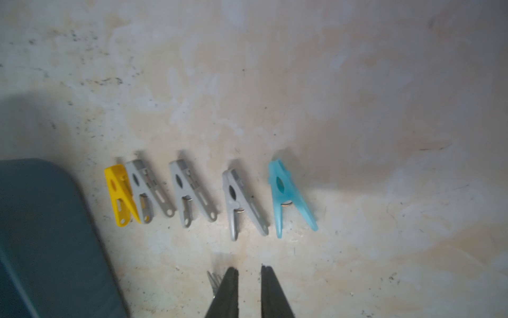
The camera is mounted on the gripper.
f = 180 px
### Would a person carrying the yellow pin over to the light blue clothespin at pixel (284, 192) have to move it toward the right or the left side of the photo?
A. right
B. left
A.

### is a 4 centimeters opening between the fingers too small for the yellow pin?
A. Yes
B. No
B.

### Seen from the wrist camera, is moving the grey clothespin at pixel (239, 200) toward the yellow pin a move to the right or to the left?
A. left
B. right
A.

